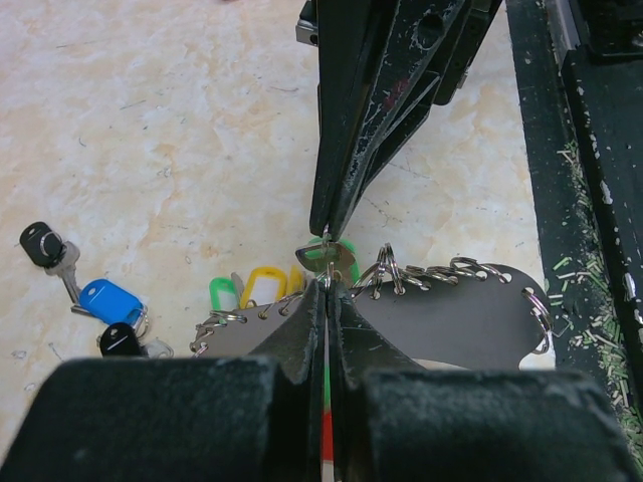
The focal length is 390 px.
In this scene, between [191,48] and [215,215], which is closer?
[215,215]

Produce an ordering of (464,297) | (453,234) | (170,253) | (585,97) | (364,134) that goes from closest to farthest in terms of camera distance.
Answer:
(364,134) < (464,297) < (453,234) < (170,253) < (585,97)

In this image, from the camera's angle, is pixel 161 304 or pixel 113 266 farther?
pixel 113 266

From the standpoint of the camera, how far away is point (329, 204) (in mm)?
150

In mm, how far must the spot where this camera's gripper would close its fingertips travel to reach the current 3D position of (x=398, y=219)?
121

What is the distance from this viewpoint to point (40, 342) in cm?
24.4

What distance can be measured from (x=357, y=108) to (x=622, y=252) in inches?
7.56

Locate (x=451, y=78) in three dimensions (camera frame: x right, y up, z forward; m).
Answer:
(0.053, 0.070, 0.167)

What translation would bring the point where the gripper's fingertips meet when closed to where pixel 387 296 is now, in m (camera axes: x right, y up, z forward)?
(0.024, -0.004, 0.015)

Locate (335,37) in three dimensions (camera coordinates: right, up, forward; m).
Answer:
(0.003, 0.064, 0.123)

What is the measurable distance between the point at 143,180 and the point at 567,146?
1.061ft

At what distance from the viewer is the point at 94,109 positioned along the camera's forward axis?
1.188 feet

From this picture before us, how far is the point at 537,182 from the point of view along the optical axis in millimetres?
276

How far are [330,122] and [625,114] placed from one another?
0.254 meters

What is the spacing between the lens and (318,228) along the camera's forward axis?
0.155 metres

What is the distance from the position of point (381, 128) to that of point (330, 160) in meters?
0.021

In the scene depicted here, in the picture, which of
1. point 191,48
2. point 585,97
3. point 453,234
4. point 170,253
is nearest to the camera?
point 453,234

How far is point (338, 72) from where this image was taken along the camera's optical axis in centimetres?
12.7

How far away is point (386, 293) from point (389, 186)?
0.124m

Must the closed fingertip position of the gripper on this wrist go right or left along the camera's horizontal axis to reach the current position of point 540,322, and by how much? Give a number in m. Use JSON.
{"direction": "right", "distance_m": 0.084}

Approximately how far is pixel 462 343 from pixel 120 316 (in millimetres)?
200

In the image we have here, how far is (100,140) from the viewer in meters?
0.338

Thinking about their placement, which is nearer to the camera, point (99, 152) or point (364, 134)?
point (364, 134)

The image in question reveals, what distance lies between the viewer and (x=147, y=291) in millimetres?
253

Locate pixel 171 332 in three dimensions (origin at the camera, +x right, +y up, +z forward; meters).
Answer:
(-0.094, -0.055, 0.236)

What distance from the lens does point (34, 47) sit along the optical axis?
0.438 metres

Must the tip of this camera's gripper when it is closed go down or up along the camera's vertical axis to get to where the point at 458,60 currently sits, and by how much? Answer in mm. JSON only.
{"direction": "up", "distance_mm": 94}
